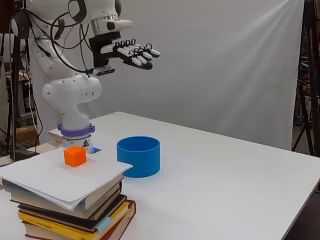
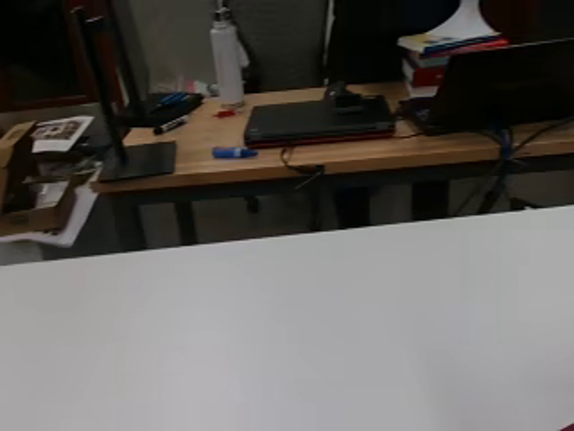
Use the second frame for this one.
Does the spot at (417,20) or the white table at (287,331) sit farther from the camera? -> the spot at (417,20)
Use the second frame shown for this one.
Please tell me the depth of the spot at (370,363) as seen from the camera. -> 51.2 cm
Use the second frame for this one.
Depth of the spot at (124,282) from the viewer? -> 65.6 cm
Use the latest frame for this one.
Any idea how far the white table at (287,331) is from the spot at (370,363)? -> 9.3 cm
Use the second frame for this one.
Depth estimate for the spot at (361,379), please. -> 49.6 cm
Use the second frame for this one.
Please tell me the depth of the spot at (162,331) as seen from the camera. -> 57.6 cm
